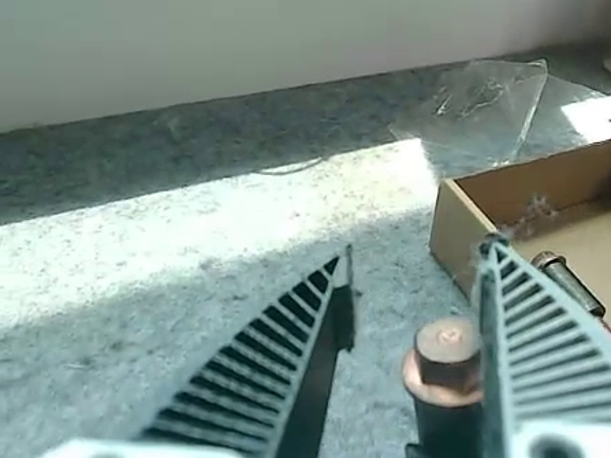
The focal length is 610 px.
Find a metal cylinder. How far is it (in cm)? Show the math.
Pixel: (552, 264)
Endpoints: (539, 253), (604, 309)
Apparent size = √((604 − 539)² + (309 − 253)²) = 86 px
Real size ≈ 4.4 cm
Distance = focal length × real size / apparent size = 610 × 4.4 / 86 = 31.2 cm
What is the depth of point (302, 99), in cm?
49.1
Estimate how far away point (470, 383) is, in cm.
12.2
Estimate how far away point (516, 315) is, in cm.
9.5
